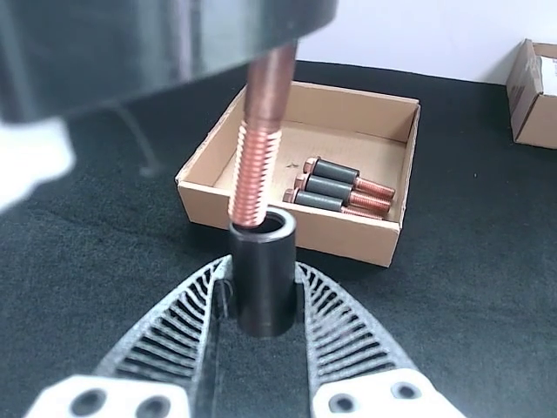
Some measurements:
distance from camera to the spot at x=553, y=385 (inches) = 8.1
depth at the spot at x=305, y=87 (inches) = 13.3
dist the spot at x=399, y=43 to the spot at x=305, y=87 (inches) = 5.5
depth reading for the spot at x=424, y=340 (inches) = 8.8
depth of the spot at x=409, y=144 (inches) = 12.2
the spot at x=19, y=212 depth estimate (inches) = 12.2
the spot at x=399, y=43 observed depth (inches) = 16.0
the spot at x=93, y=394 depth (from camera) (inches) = 3.0
